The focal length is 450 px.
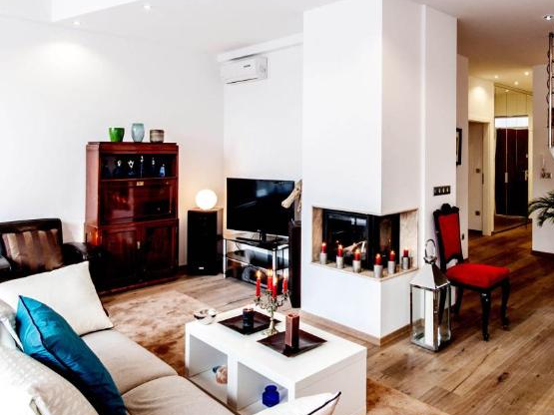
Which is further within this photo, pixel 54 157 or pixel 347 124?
pixel 54 157

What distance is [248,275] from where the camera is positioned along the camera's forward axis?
541 centimetres

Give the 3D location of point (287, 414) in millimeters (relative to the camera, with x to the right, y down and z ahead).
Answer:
(42, 533, 1254)

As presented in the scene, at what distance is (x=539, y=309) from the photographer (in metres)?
4.09

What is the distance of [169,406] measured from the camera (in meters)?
2.16

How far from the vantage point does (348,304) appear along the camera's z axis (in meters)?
3.90

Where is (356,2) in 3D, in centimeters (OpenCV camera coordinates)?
(68, -173, 355)

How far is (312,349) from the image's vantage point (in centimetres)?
262

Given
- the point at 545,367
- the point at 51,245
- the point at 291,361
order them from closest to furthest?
the point at 291,361, the point at 545,367, the point at 51,245

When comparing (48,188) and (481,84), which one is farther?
(481,84)

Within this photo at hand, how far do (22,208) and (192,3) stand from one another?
2761 mm

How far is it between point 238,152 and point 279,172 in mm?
860

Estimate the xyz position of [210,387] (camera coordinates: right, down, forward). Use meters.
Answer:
(-0.36, 1.05, 2.91)

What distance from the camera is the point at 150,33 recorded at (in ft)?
17.2

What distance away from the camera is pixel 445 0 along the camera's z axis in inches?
140

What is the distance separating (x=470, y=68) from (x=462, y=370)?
4.95 meters

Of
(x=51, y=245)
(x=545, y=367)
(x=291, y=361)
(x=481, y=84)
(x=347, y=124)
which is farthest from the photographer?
(x=481, y=84)

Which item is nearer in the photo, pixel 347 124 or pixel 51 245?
pixel 347 124

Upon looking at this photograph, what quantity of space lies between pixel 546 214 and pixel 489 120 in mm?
3868

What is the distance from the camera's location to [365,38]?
11.5 ft

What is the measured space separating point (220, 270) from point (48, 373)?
4419 millimetres

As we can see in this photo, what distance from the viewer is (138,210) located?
535cm

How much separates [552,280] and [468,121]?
9.30 ft
